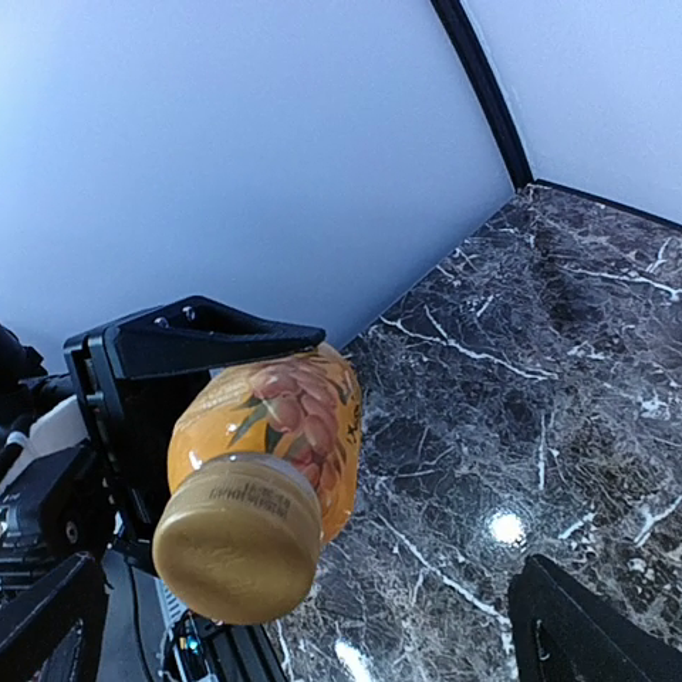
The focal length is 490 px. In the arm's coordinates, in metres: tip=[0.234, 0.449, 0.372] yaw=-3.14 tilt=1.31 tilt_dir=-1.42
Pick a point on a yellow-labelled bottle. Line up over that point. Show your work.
Yellow-labelled bottle: at (263, 448)
Going straight down, the gripper lands: below the picture
Offset right in the picture ~ -0.014 m
Offset up in the picture ~ 0.041 m
Picture right, in the arm's axes = (cos(yaw), sin(yaw)) = (cos(-3.14), sin(-3.14)) = (-1.000, -0.002)
Picture up, in the arm's axes = (-sin(yaw), cos(yaw)) = (0.002, -1.000)
Move = offset right * picture right + offset up * picture up = -0.014 * (-1.000, -0.002) + 0.041 * (0.002, -1.000) = (0.014, -0.041) m
Target = tip + move = (0.234, 0.449) + (0.014, -0.041) = (0.248, 0.408) m
Length of the move = sqrt(0.014**2 + (-0.041)**2) = 0.043 m
Lined up before the move (within 0.02 m)? 0.043 >= 0.02, so no
